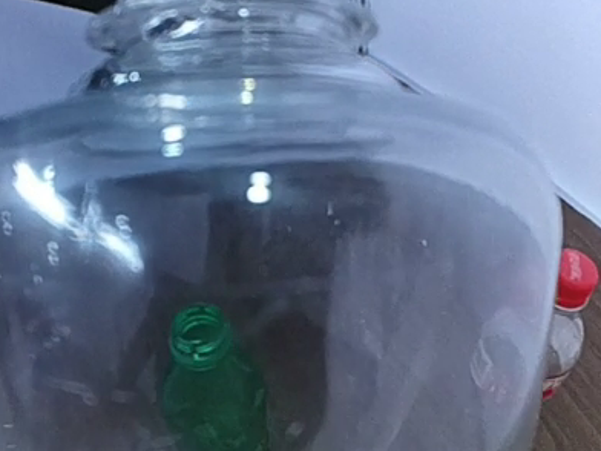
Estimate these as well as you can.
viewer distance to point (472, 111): 66.9 cm
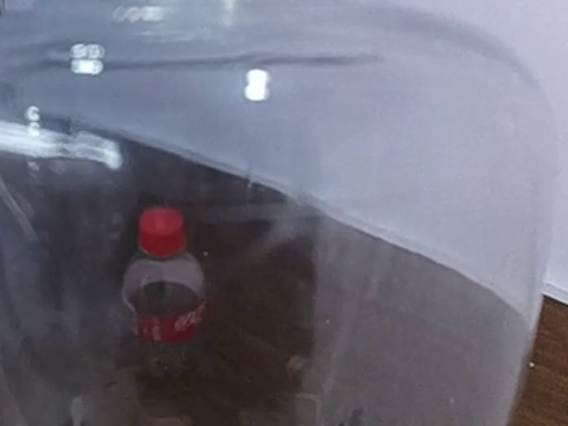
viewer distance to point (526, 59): 46.5 cm
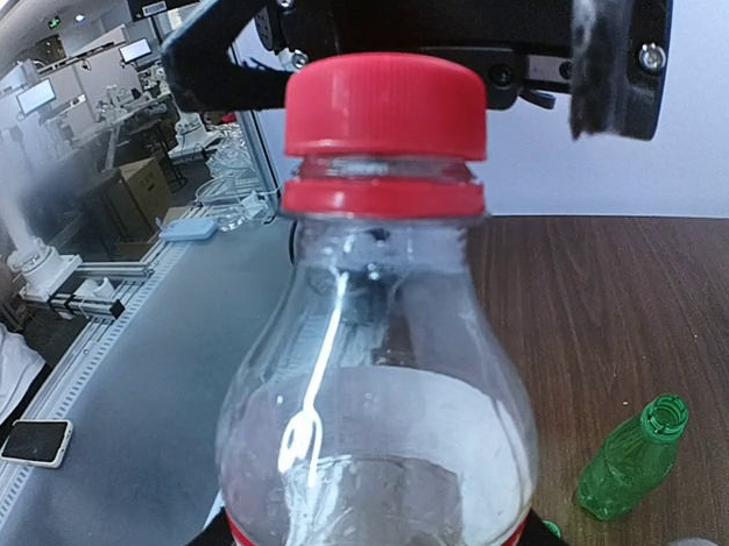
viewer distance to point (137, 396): 48.4 cm
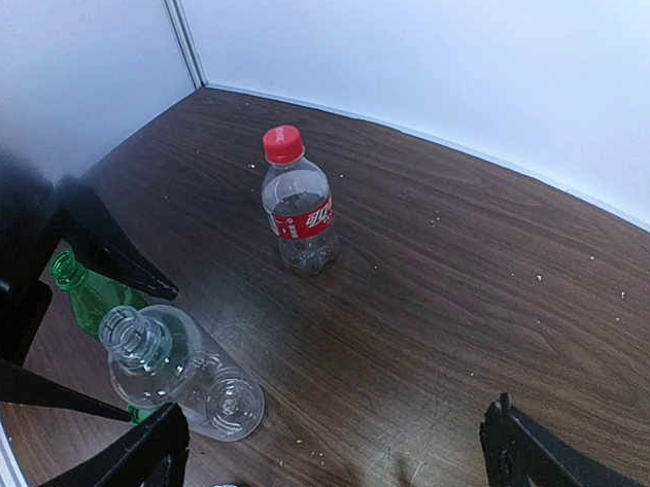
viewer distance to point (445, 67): 42.2 cm
